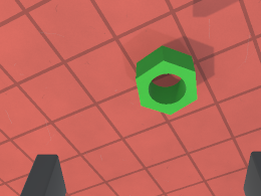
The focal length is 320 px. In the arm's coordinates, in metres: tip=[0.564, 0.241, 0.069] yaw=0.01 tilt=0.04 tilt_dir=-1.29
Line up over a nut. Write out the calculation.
Nut: pixel (166, 94)
Where the gripper would land: (151, 50)
Offset right in the picture ≈ 0.010 m
Offset up in the picture ≈ -0.030 m
Picture right, in the arm's axes = (cos(yaw), sin(yaw)) = (cos(0.01), sin(0.01)) = (1.000, 0.010)
Picture up, in the arm's axes = (-sin(yaw), cos(yaw)) = (-0.010, 1.000)
Move = offset right × picture right + offset up × picture up = 0.010 × (1.000, 0.010) + (-0.030) × (-0.010, 1.000) = (0.010, -0.030) m
Goal = tip + move = (0.564, 0.241) + (0.010, -0.030) = (0.574, 0.211) m
Length of the move = √(0.010² + (-0.030)²) = 0.032 m
Lined up to begin with (within 0.02 m)? 0.032 ≥ 0.02, so no
